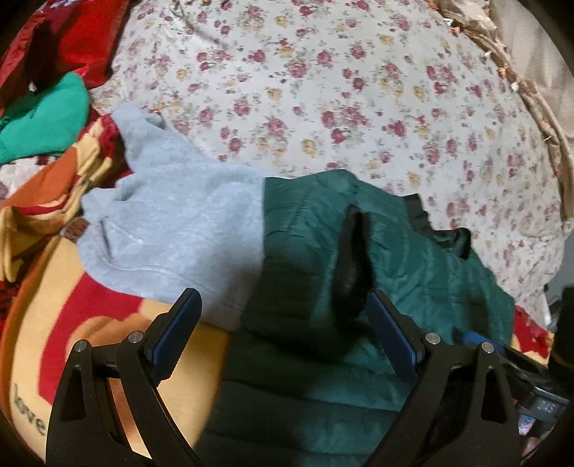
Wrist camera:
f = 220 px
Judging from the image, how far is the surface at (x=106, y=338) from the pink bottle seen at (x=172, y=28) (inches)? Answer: not found
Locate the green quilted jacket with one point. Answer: (x=359, y=287)
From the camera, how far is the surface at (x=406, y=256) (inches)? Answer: 8.0 in
